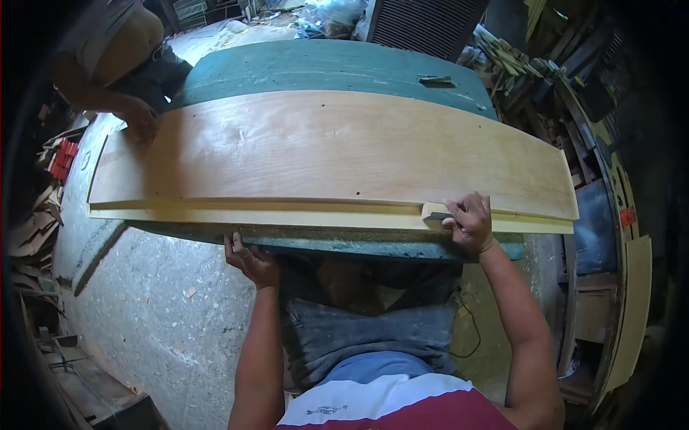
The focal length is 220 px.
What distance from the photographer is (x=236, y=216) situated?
1.415ft

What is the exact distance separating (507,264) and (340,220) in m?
0.363

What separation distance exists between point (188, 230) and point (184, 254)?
845 mm

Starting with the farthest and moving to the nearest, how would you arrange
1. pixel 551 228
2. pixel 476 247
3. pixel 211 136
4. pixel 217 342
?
pixel 217 342
pixel 551 228
pixel 211 136
pixel 476 247

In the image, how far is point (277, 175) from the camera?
17.15 inches

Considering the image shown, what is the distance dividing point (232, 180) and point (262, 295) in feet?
0.870

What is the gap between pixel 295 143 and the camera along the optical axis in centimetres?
45.1

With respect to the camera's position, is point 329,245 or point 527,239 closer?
point 329,245

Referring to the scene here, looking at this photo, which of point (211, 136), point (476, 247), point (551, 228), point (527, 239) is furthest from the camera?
point (527, 239)

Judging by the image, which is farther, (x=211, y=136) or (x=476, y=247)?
(x=211, y=136)

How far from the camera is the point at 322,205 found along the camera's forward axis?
441 mm

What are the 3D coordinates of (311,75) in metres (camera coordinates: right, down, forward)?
(-0.103, -0.471, 0.568)

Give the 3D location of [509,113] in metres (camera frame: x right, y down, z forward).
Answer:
(1.503, -1.026, 1.384)

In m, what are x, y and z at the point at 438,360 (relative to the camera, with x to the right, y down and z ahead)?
(0.240, 0.345, 0.448)

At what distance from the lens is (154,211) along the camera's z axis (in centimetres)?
40.5

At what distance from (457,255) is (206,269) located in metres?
1.197

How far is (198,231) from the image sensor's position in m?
0.436

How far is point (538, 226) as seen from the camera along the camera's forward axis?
0.484 m

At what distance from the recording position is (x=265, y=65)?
0.567 m

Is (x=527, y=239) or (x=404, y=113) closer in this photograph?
(x=404, y=113)

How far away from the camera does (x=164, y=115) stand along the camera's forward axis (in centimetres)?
44.8

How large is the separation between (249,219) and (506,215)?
644 mm

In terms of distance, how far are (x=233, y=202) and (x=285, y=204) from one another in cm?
11.6
